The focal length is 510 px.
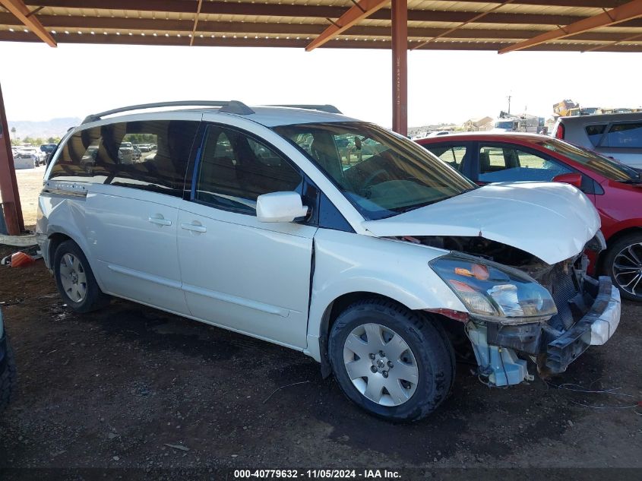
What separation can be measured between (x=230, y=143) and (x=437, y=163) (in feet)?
5.37

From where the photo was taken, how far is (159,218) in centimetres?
375

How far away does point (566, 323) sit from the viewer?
2.99 m

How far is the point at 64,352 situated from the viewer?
4078 mm

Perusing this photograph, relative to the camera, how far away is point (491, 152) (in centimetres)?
549

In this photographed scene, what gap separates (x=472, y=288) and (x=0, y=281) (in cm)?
589

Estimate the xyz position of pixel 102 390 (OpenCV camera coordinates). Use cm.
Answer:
(-148, 102, 346)

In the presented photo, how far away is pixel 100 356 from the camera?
3992mm

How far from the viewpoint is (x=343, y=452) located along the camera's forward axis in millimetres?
2729

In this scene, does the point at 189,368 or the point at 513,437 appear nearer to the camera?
the point at 513,437

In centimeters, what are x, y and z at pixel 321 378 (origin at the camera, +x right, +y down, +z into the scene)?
(1, 96, 355)

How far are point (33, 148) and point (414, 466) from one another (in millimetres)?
49744

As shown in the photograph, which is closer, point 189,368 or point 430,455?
point 430,455

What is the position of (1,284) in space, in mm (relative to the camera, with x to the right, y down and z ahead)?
(-3786, 523, 6035)

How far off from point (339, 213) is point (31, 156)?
40.4 m

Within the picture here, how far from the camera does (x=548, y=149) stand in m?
5.23

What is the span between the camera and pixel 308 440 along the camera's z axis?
2.85 metres

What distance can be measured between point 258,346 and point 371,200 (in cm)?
166

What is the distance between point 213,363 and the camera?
12.5 ft

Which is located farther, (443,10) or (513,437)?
(443,10)

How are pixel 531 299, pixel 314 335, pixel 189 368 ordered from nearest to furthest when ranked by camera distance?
1. pixel 531 299
2. pixel 314 335
3. pixel 189 368

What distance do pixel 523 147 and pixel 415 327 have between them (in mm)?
3336

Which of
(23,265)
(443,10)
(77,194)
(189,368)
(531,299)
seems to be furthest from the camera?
(443,10)
